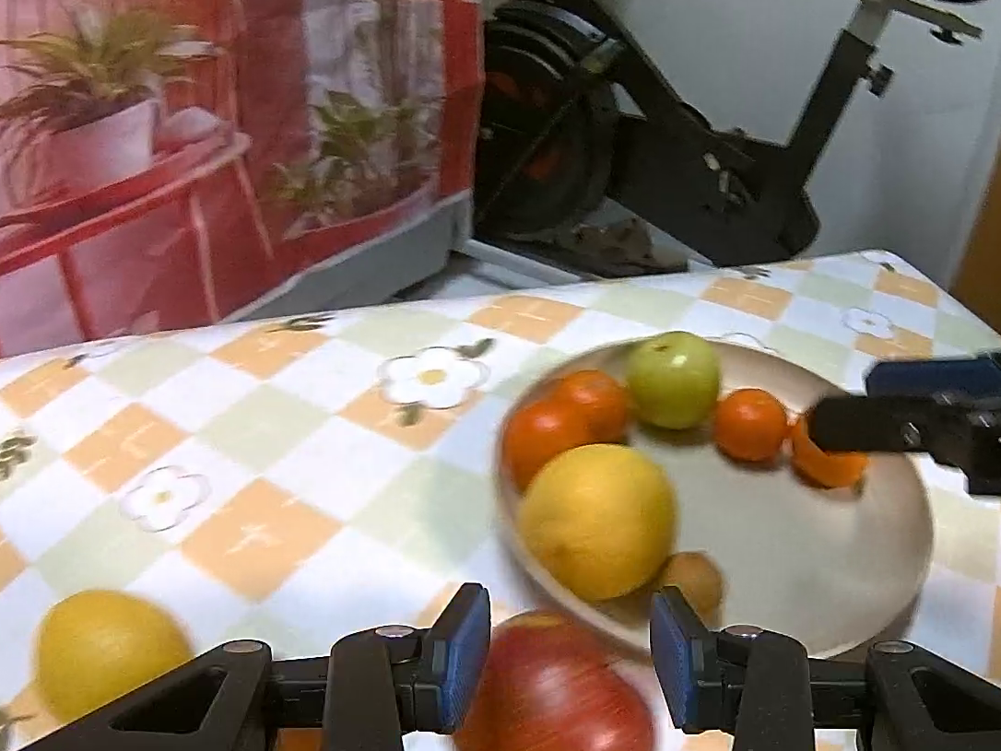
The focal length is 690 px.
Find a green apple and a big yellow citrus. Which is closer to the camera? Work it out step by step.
Green apple: pixel (670, 378), depth: about 32.0 cm
Big yellow citrus: pixel (596, 522), depth: about 23.4 cm
Depths: 23.4 < 32.0
Closer: big yellow citrus
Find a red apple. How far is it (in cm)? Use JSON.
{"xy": [559, 714], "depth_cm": 17.6}
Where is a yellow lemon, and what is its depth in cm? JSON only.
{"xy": [107, 651], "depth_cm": 17.5}
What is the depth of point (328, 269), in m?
1.057
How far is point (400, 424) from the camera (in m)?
0.341
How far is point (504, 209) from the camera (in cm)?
139.7
